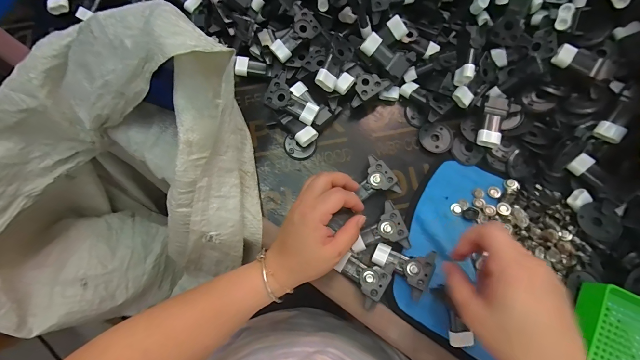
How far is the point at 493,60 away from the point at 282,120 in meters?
0.273

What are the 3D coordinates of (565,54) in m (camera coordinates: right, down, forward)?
(0.282, -0.144, 0.339)

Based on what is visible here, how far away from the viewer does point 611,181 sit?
33.3 centimetres

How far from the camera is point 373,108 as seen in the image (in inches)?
15.79

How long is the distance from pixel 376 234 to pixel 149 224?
0.486 m

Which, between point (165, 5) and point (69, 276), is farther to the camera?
point (69, 276)

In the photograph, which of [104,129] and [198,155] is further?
[104,129]

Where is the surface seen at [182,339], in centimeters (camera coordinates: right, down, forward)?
(-12.7, 14.8, 27.3)

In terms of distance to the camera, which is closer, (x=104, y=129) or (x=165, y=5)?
(x=165, y=5)

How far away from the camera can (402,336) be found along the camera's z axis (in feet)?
1.054

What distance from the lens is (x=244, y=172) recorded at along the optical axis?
357 mm

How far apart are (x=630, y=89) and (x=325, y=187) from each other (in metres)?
0.349

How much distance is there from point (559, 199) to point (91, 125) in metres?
0.580

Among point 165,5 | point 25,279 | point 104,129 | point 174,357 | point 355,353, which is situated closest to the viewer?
point 174,357

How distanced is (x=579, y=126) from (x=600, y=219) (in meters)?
0.109

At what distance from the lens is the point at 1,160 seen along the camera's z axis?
1.271 ft

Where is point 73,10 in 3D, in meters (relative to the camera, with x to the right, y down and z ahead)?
(-0.352, -0.242, 0.420)

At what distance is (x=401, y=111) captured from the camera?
15.56 inches

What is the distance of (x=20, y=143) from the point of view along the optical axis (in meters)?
0.392

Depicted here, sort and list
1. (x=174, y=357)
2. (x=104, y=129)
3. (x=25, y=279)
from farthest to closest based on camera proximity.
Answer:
(x=25, y=279) > (x=104, y=129) > (x=174, y=357)

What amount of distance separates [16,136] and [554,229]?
68.0 centimetres

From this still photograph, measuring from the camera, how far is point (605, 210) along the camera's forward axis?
0.328m

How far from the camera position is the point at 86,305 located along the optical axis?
1.586ft
